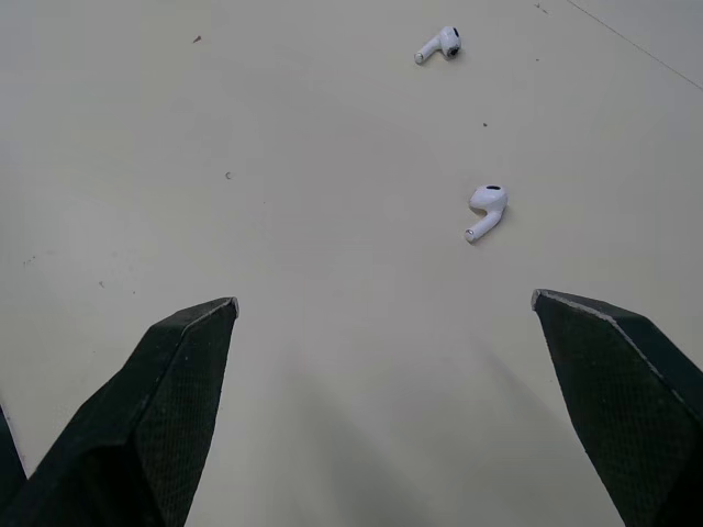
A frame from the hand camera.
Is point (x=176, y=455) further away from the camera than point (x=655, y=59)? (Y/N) N.
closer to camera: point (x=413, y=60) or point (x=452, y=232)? Point (x=452, y=232).
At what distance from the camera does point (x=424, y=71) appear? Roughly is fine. That's 26 centimetres.
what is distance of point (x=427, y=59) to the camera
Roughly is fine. Maybe 26 centimetres.
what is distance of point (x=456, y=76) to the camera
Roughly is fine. Close to 26 centimetres.
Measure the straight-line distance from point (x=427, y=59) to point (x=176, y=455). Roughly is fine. Just about 26 centimetres.
